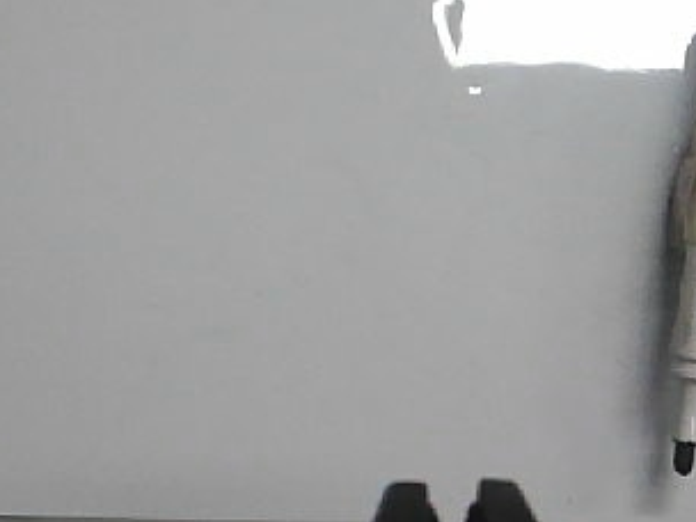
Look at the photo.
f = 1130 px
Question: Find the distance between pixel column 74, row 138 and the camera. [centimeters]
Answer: Approximately 30.1 cm.

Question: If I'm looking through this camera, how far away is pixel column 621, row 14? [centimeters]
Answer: The camera is 31.0 cm from pixel column 621, row 14.

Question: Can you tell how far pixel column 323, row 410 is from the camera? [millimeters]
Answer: The depth is 282 mm.

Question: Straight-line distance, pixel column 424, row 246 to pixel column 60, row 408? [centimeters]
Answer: Approximately 9.8 cm.

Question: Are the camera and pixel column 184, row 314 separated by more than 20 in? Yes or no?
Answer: No.

